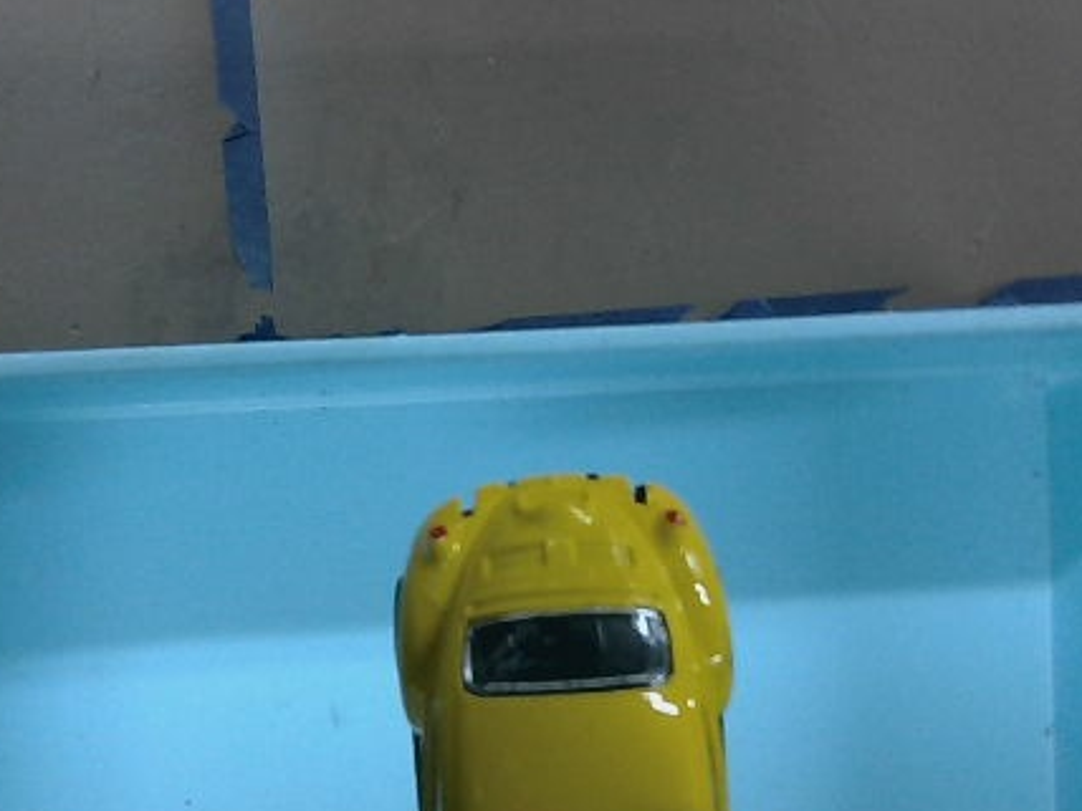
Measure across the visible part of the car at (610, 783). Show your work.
Real size ≈ 4.1 cm
Edges: (417, 789), (723, 780)
Size in the image = √((723 − 417)² + (789 − 780)²) = 306 px
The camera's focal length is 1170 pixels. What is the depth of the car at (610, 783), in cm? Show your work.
Distance = focal length × real size ÷ size in the image = 1170 × 4.1 ÷ 306 = 15.7 cm
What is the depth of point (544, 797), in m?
0.15
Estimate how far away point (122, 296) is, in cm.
30.4
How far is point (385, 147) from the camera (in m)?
0.31
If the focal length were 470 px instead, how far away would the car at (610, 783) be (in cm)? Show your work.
Distance = focal length × real size ÷ size in the image = 470 × 4.1 ÷ 306 = 6.3 cm
